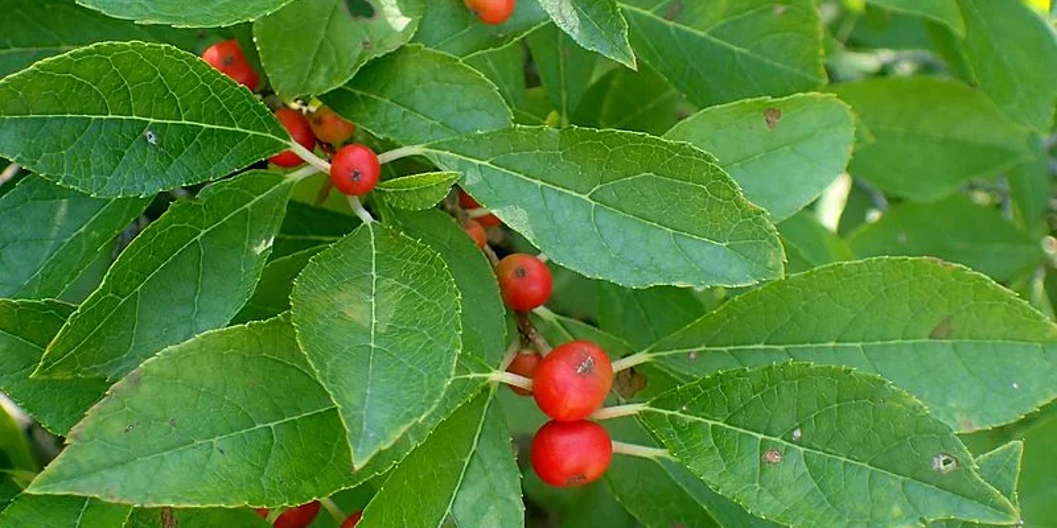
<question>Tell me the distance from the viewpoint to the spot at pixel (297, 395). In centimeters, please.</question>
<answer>16.1 cm</answer>
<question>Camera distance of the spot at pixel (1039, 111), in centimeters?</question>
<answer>22.5 cm</answer>
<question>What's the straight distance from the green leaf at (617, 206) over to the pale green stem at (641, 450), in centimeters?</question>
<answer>3.1 cm</answer>
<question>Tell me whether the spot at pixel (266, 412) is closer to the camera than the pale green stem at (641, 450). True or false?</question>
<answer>True</answer>
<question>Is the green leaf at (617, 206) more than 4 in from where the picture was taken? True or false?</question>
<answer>True</answer>
